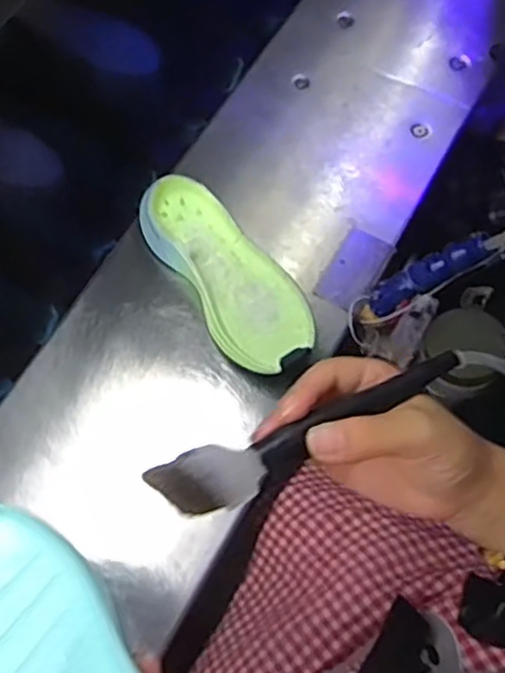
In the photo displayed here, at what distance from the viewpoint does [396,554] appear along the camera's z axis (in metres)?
0.577

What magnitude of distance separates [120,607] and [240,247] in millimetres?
338

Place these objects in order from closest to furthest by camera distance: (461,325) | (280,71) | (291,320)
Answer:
(291,320), (461,325), (280,71)

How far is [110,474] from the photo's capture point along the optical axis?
0.591m

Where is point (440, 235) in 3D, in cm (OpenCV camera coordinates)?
(33.8, -18.5, 126.3)

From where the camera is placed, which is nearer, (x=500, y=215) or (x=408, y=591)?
(x=408, y=591)

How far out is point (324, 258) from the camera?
2.215 feet

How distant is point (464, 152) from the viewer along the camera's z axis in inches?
42.41

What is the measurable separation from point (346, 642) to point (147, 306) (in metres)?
0.333

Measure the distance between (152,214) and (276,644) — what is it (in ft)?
1.283

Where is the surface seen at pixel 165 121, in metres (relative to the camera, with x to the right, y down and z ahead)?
(-0.109, -0.265, 0.817)

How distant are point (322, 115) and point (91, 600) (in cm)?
57.1

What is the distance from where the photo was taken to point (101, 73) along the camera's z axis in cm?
79.7

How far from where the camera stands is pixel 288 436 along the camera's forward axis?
1.010 ft

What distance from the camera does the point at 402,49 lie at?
796 mm

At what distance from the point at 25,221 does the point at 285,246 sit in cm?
30.5

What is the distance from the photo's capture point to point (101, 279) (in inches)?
25.77

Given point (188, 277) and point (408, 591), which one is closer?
point (408, 591)

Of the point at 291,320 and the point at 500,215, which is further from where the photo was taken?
the point at 500,215

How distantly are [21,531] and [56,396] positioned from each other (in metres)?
0.258

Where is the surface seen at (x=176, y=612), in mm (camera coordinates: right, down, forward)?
(-63, 223, 553)

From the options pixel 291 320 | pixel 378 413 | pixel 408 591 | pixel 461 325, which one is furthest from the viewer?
pixel 461 325

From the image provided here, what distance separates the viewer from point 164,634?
1.786ft
